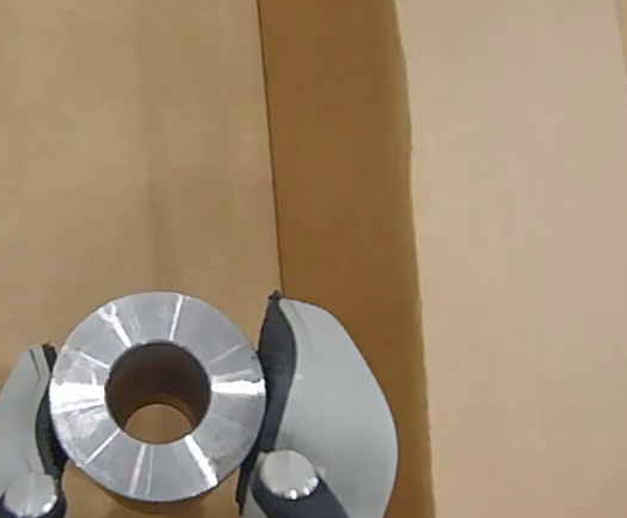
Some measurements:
> how much farther is the point at (589, 85) compared to the point at (202, 515)
Use cm.
8.8 cm.
> how much farther is the point at (209, 133) compared to the point at (373, 462)
Use cm.
10.5 cm.
> how much farther is the point at (591, 6) compared to the point at (427, 190)
Use cm.
13.5 cm.
> How far is the point at (7, 464) from me, looking through this camera in cm?
8.4 cm.
> How far from the point at (591, 6) is the point at (589, 85) in cm?
4.8 cm.
> Find the distance between the point at (373, 462) and the point at (209, 133). Use cm.
13.8 cm.
